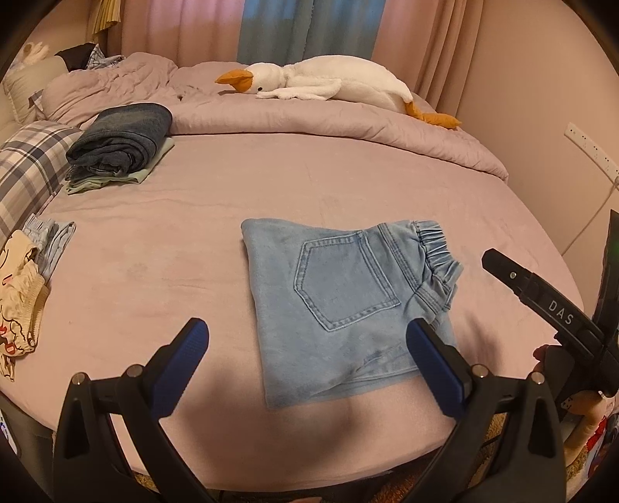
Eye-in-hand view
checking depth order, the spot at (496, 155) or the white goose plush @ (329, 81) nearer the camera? white goose plush @ (329, 81)
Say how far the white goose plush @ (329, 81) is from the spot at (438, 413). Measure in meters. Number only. 0.835
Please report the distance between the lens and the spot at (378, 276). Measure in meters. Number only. 0.256
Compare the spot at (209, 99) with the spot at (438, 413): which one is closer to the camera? spot at (438, 413)
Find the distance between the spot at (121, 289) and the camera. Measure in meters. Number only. 0.210
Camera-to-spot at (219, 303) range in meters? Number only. 0.230
